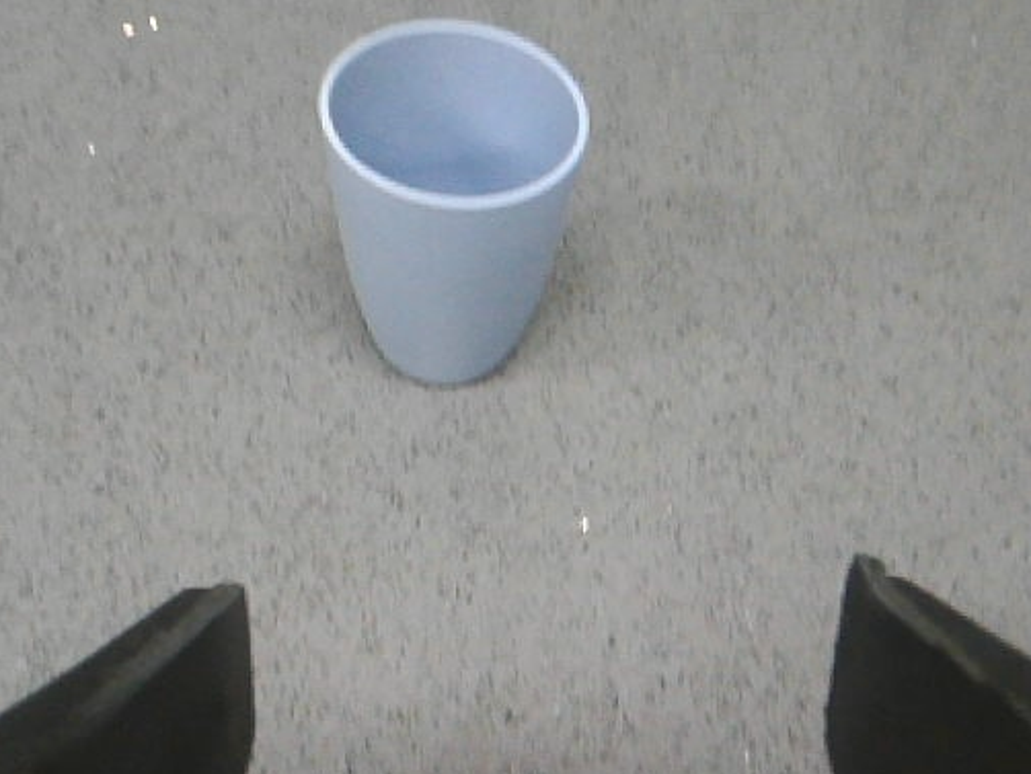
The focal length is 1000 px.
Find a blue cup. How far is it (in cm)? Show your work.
Pixel: (454, 124)
Endpoints: (438, 19), (494, 367)
Apparent size = sqrt((494 - 438)^2 + (367 - 19)^2) = 352 px
Real size: about 11.7 cm
Depth = focal length * real size / apparent size = 1000 * 11.7 / 352 = 33.2 cm
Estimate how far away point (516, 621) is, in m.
0.323
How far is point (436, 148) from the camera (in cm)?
34.9
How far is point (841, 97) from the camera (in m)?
0.489
